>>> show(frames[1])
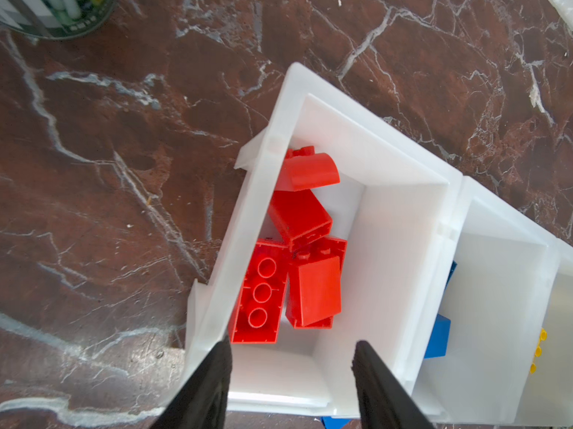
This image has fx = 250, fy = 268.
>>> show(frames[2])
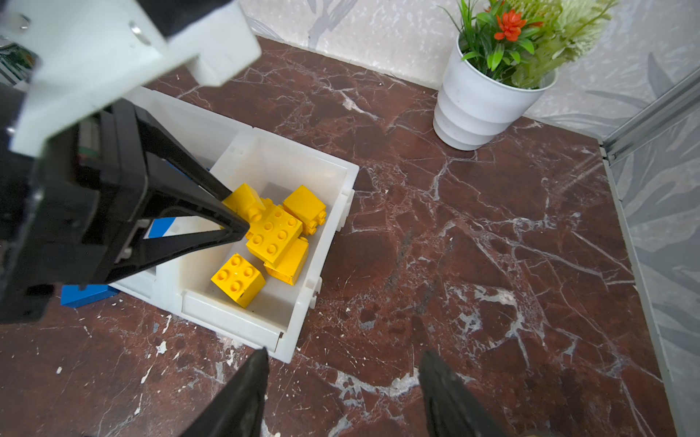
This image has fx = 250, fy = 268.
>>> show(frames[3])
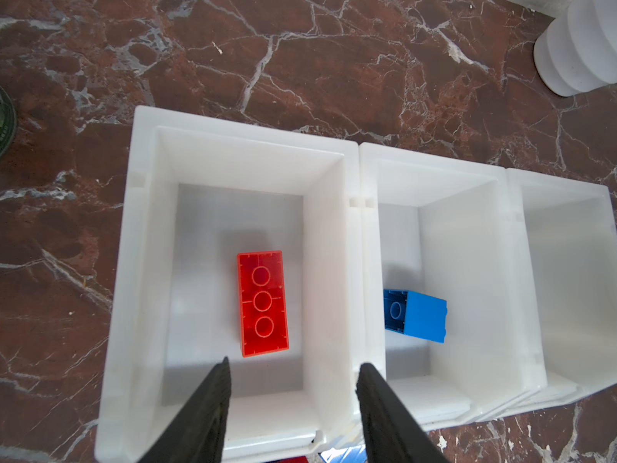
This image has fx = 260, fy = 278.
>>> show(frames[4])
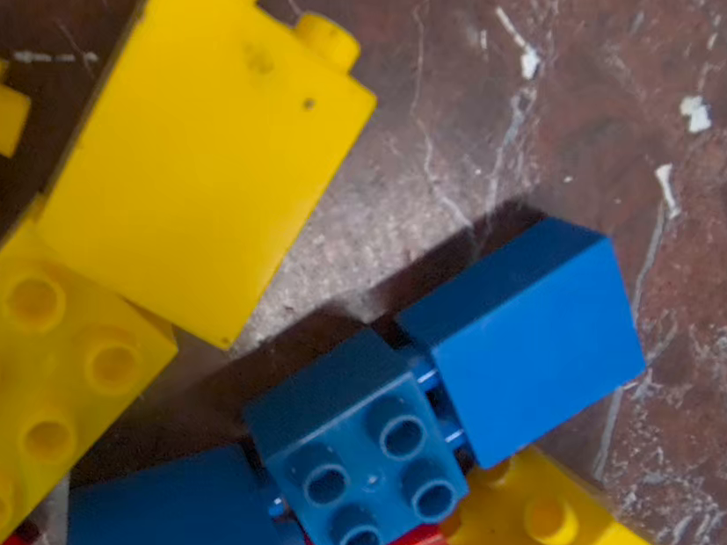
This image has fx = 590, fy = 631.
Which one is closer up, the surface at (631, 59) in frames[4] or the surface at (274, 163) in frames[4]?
The surface at (274, 163) in frames[4]
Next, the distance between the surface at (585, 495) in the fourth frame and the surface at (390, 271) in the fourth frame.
About 5.6 centimeters
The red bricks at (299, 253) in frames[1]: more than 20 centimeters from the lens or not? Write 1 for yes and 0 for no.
0
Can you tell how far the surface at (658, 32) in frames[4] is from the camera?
About 13.8 centimeters
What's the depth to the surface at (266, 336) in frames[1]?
About 17.3 centimeters
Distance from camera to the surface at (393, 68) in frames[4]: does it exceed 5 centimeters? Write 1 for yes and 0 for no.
1
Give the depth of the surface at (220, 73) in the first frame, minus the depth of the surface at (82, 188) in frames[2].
9.1 centimeters
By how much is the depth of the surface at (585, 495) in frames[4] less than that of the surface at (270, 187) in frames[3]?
6.7 centimeters
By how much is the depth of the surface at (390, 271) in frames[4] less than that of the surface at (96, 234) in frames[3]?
4.2 centimeters
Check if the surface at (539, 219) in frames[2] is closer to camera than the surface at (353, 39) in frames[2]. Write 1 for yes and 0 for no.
1
